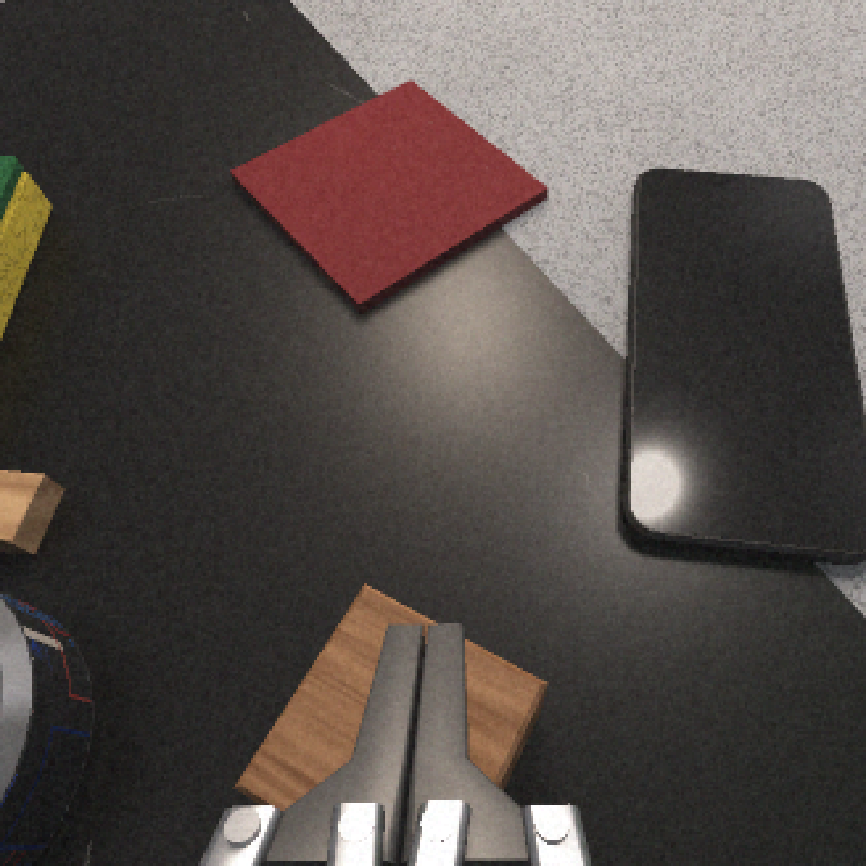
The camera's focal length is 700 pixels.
Operator: How close are the fingertips to the phone near (743, 373), distance-wise?
1: 12.7 in 2: 1.3 in 3: 5.9 in 4: 2.7 in
Robot: 3
Operator: Would the gripper have to move left or right to meet the tile near (386, 191)?
1: right 2: left
Robot: 2
Operator: How far should you strafe to line up with the spot at (492, 233)?
Robot: 0.4 in right.
